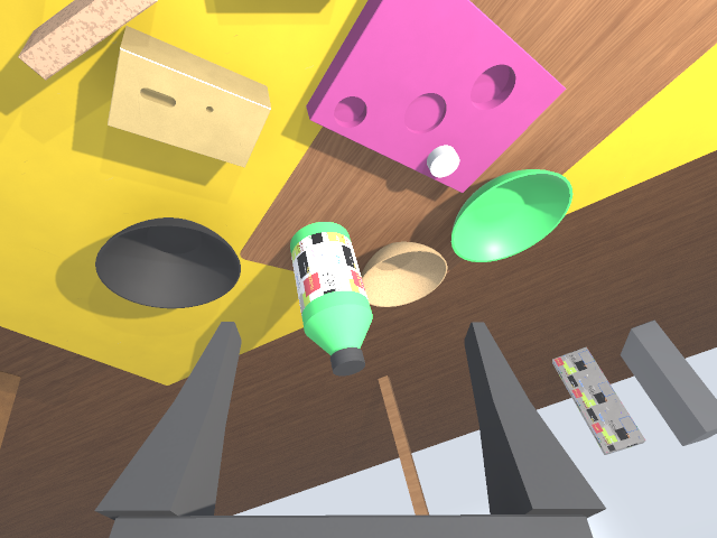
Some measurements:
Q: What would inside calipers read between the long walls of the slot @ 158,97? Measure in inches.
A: approx. 0.3 inches
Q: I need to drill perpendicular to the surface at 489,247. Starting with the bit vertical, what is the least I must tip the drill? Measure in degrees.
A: approx. 52 degrees
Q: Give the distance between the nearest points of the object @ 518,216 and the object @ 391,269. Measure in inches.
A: approx. 0.6 inches
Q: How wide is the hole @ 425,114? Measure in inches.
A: approx. 1.4 inches
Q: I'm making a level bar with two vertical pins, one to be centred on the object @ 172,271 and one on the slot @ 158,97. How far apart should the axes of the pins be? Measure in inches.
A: approx. 6.3 inches
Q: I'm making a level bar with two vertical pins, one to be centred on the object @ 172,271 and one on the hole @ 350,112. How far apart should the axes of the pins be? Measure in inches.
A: approx. 8.2 inches
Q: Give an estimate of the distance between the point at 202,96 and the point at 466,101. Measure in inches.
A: approx. 7.9 inches
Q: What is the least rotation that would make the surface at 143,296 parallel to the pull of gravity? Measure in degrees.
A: approx. 27 degrees
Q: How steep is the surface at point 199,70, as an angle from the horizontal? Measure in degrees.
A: approx. 90 degrees
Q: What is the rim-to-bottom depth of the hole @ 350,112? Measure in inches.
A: approx. 0.3 inches
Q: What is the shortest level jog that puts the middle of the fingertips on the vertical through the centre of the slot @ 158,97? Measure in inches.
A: approx. 3.4 inches
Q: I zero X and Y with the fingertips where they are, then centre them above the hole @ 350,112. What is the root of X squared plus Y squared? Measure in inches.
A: approx. 3.0 inches
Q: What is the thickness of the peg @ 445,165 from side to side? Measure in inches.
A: approx. 1.1 inches
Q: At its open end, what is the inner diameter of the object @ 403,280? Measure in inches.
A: approx. 4.1 inches
